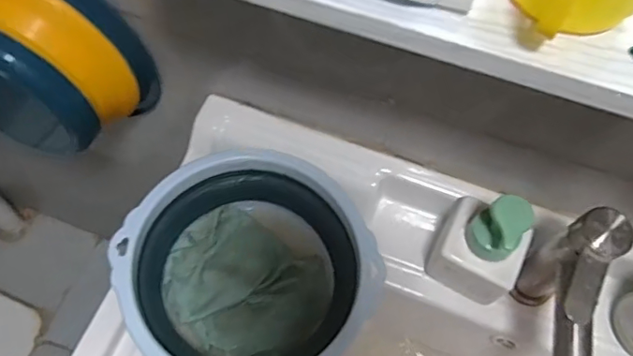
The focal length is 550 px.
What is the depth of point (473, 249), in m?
0.504
